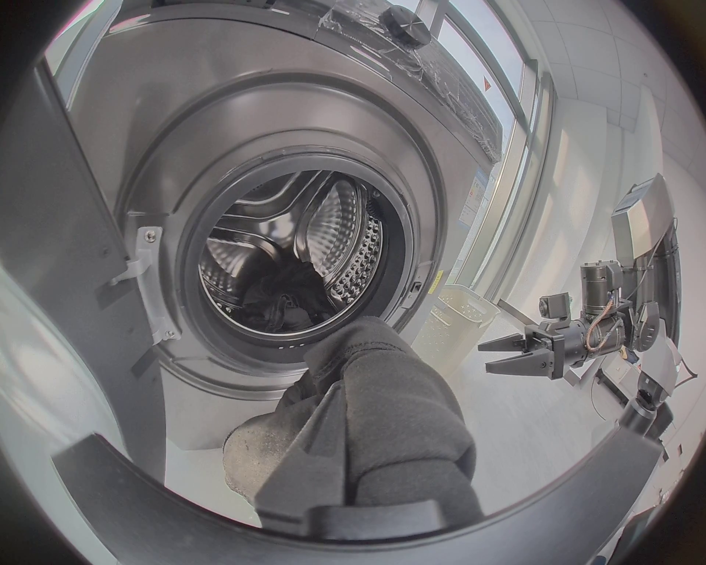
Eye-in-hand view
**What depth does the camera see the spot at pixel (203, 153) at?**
Close to 10.9 centimeters.

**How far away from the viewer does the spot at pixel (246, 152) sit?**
Around 12.7 centimeters.

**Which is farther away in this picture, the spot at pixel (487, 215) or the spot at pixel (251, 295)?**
The spot at pixel (487, 215) is deeper.

